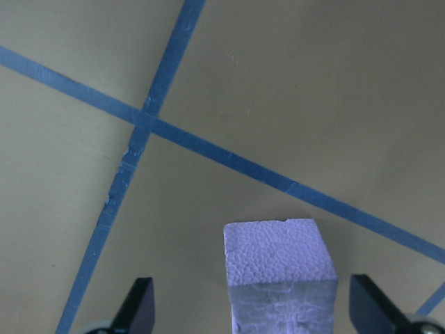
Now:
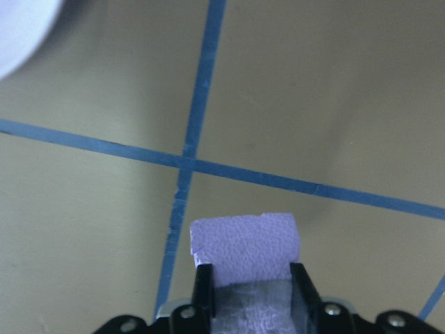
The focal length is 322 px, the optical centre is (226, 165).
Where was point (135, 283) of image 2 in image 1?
[54, 255]
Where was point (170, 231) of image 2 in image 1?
[108, 200]
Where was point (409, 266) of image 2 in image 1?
hidden
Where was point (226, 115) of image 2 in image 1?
[204, 72]
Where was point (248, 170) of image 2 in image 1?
[216, 147]
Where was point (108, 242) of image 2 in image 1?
[30, 197]
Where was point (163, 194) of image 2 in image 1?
[109, 153]
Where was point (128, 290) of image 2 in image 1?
[45, 262]
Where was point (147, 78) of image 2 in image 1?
[118, 1]
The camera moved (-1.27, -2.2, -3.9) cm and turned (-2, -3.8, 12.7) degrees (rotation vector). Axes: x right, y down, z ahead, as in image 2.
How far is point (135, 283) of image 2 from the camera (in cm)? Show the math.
Same point in image 1: (54, 255)
Lens distortion: small
Corrected for the turn = (54, 255) rotated by (2, 3.8, -12.7) degrees = (104, 272)
Disparity in x = 104 - 135 = -31 px
Pixels from centre = 104 - 226 = -122 px
Depth = (focal length · move right - pixels from centre · move ahead) / disparity = (322 · (-1.27) - (-122) · (-3.9)) / (-31) = (-408.94 - 475.8) / (-31) = -884.74 / (-31) = 28.5 cm
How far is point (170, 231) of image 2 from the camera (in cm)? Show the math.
Same point in image 1: (108, 200)
Lens distortion: small
Corrected for the turn = (108, 200) rotated by (2, 3.8, -12.7) degrees = (141, 210)
Disparity in x = 141 - 170 = -29 px
Pixels from centre = 141 - 226 = -85 px
Depth = (focal length · move right - pixels from centre · move ahead) / disparity = (322 · (-1.27) - (-85) · (-3.9)) / (-29) = (-408.94 - 331.5) / (-29) = -740.44 / (-29) = 25.5 cm
